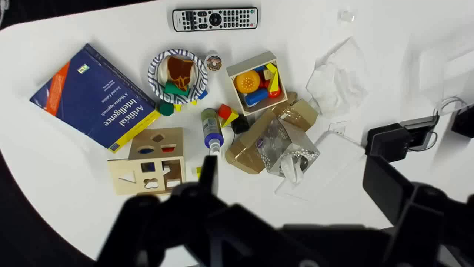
Query: If rows were numbered upward starting from the bottom edge, which of the shape-sorter cube near [173, 138] or the blue book would be in a lower-numbered row?
Result: The shape-sorter cube.
Query: To push the blue book aside, should the gripper travel along the right or left part of the frame?
Result: Left.
Query: If one sentence says the blue book is not left of centre and another says the blue book is not right of centre, which sentence is wrong, the first or the second?
Result: The first.
